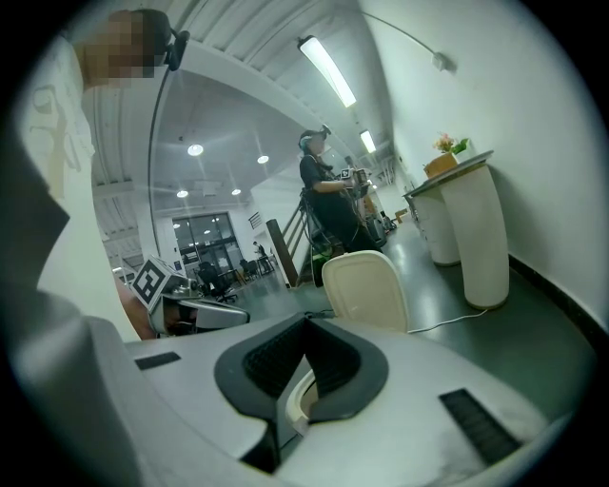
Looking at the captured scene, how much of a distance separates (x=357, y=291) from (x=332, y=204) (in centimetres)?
75.7

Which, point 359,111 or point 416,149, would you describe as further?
point 359,111

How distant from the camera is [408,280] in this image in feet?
4.046

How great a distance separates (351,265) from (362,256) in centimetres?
3.8

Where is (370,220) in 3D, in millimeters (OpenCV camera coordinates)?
(1420, -447, 2934)

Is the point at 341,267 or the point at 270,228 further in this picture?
the point at 270,228

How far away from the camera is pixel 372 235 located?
2959 mm

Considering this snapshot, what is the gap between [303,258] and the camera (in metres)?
3.144

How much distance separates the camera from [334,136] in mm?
2659

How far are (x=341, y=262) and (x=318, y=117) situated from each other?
2.809m

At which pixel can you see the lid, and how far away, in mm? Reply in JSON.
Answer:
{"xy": [367, 291], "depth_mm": 318}

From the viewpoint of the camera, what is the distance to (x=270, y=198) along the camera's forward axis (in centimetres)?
307.6

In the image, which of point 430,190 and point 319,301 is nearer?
point 430,190

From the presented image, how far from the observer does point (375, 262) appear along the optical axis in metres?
0.289

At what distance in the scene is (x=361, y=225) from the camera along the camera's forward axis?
0.975m

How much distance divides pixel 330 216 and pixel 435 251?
45.92 inches

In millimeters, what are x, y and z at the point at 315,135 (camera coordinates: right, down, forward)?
(89, -912, 1076)

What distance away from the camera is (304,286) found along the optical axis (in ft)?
8.447
